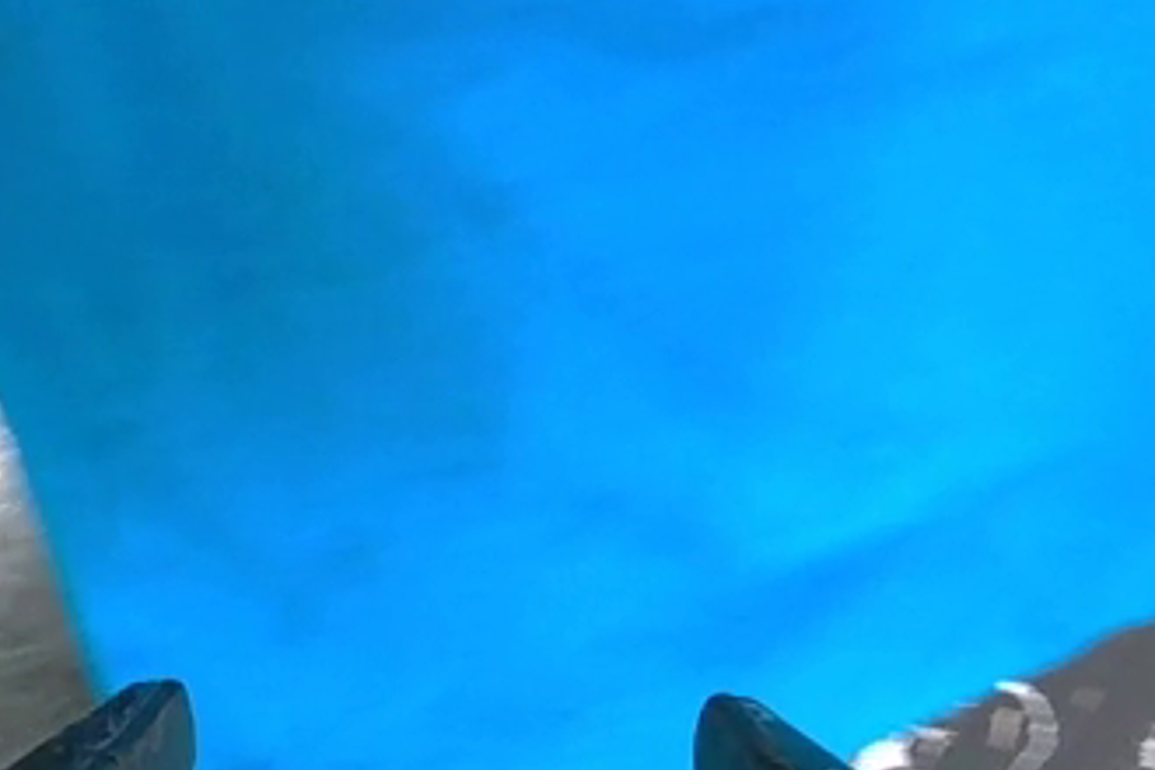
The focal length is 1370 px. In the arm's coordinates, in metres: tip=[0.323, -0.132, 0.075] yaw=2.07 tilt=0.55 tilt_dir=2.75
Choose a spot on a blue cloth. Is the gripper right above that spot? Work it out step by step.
Blue cloth: pixel (589, 197)
Where the gripper would land: (325, 559)
Offset right in the image ~ 0.038 m
Offset up in the image ~ 0.043 m
Image right, in the arm's axes = (cos(yaw), sin(yaw)) = (cos(2.07), sin(2.07)) = (-0.479, 0.878)
Image up, in the arm's axes = (-sin(yaw), cos(yaw)) = (-0.878, -0.479)
Move = offset right * image right + offset up * image up = 0.038 * (-0.479, 0.878) + 0.043 * (-0.878, -0.479) = (-0.056, 0.013) m
Target = tip + move = (0.323, -0.132) + (-0.056, 0.013) = (0.267, -0.119) m
Distance to move = sqrt((-0.056)**2 + 0.013**2) = 0.057 m
Lined up (within 0.02 m)? 0.057 >= 0.02, so no
